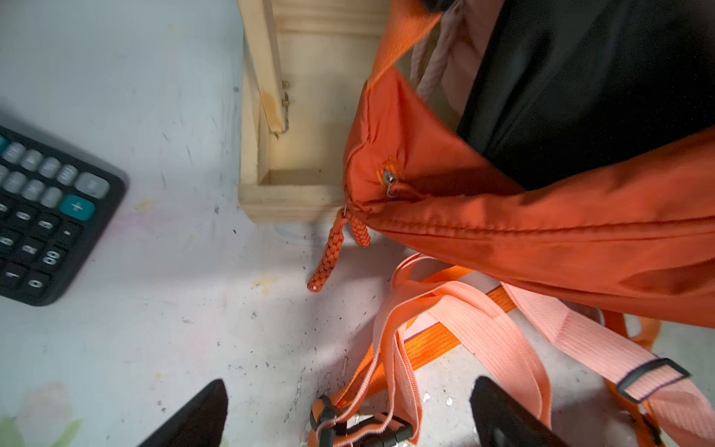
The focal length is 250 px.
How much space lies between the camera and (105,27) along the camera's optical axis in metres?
0.28

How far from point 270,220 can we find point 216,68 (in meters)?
0.18

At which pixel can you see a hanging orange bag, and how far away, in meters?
(541, 240), 0.118 meters

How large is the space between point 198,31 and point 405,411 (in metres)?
0.42

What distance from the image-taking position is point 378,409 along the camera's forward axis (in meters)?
0.23

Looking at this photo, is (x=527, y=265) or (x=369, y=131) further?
(x=369, y=131)

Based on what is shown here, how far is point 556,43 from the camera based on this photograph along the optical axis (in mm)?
113

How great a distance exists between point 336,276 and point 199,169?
172mm

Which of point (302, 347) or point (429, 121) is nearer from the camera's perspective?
point (429, 121)

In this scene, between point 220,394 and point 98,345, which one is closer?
point 220,394

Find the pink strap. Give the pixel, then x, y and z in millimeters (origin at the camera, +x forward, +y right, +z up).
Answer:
(464, 309), at (230, 106, -61)

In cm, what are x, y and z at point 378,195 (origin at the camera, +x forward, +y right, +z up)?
(17.8, 2.0, 2.9)

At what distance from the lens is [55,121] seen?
0.25 m

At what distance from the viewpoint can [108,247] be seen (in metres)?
0.22

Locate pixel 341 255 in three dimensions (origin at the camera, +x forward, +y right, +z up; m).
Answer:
(0.253, -0.009, -0.016)

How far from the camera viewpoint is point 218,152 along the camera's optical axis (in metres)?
0.26

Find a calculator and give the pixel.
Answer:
(46, 217)

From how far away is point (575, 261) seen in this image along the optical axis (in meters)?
0.12

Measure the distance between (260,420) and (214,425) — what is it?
16.1cm

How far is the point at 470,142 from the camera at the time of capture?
0.520ft
